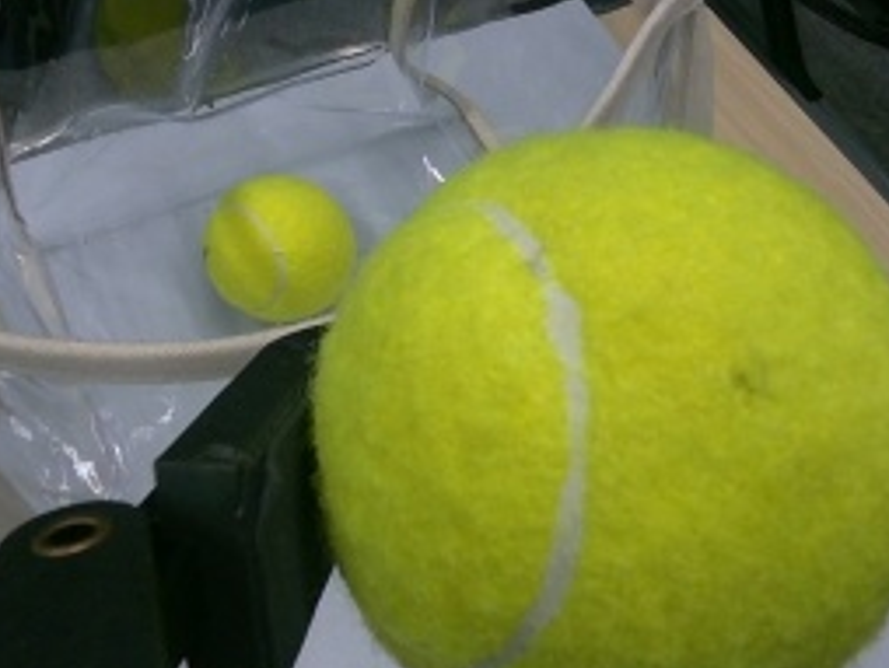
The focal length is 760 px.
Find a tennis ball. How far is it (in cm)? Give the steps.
Location: (278, 232)
Endpoints: (204, 248), (355, 248)
Size in the image = 355 - 204 = 151 px
True size ≈ 6.3 cm
Depth = focal length × true size / size in the image = 760 × 6.3 / 151 = 31.7 cm
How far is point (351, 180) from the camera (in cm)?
41.7
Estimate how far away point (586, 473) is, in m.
0.061
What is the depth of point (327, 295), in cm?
33.8
